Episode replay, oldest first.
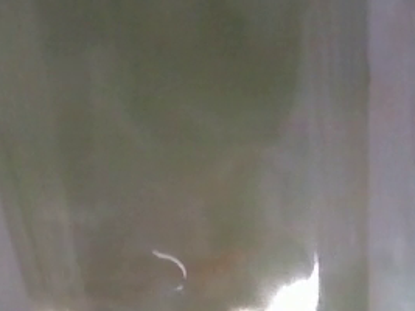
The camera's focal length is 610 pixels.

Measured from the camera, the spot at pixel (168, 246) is 10.9 centimetres away.
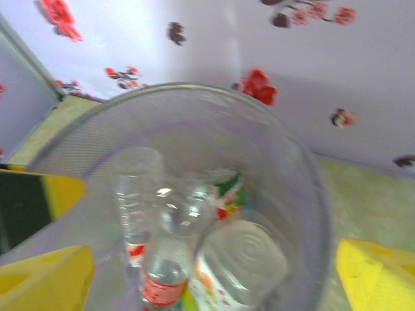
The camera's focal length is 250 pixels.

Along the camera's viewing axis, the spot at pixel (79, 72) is 63.3 centimetres out.
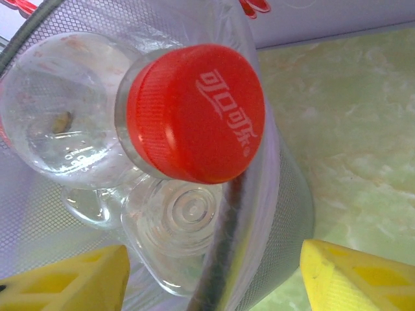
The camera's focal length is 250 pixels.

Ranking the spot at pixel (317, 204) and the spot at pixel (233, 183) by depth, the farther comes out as the spot at pixel (317, 204).
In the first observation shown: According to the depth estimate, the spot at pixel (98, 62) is 10.0 centimetres from the camera.
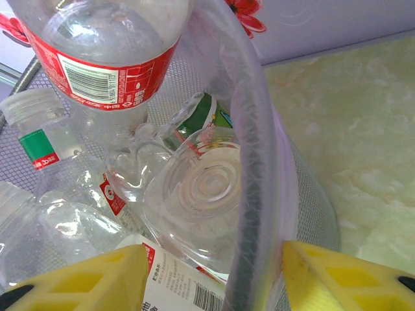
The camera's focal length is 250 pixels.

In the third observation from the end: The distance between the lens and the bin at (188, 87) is 25.5 centimetres.
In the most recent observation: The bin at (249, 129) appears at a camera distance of 9.2 centimetres.
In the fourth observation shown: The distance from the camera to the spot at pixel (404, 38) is 31.3 centimetres.
